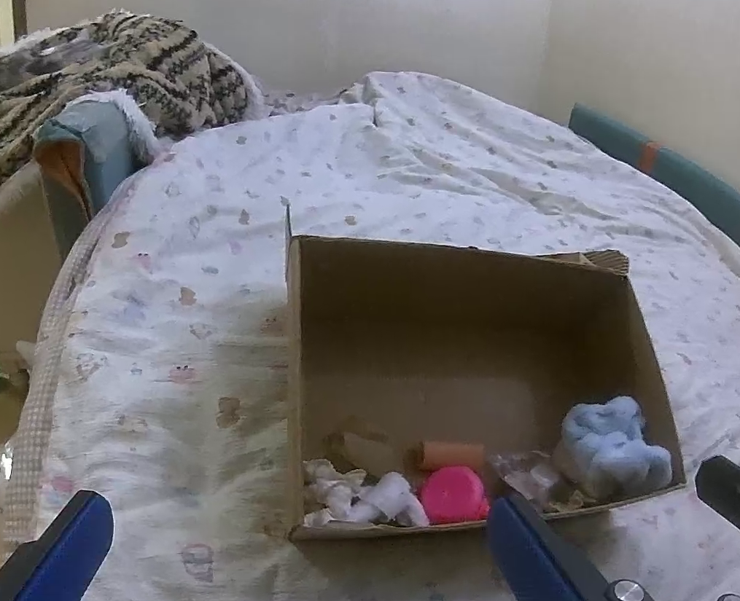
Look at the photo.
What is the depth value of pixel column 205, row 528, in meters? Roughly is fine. The depth is 0.25m.
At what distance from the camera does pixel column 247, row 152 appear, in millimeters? About 815mm from the camera.
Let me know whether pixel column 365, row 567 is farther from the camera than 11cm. yes
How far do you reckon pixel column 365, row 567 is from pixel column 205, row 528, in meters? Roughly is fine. Looks like 0.11m.
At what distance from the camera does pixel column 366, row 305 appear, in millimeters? Maybe 358mm.
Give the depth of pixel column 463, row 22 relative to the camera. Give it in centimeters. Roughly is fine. The depth is 158cm.
